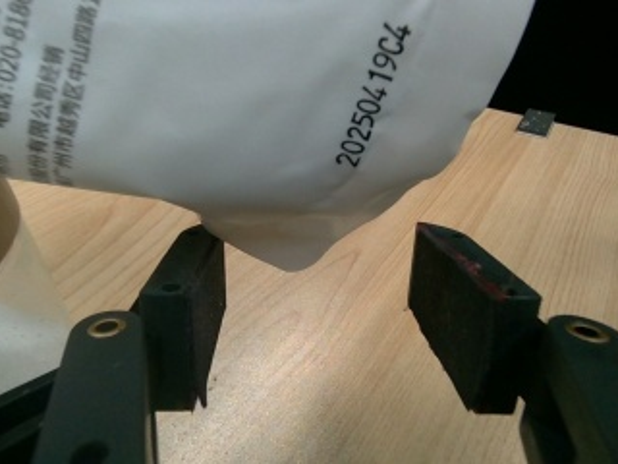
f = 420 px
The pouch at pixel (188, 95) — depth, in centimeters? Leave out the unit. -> 5.6
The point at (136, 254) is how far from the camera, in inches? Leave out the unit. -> 7.9
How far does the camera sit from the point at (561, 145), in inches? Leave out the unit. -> 12.1
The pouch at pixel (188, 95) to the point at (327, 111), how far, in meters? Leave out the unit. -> 0.020
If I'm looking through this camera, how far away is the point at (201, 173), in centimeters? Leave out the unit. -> 6.1
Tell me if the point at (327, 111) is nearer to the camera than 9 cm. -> Yes.
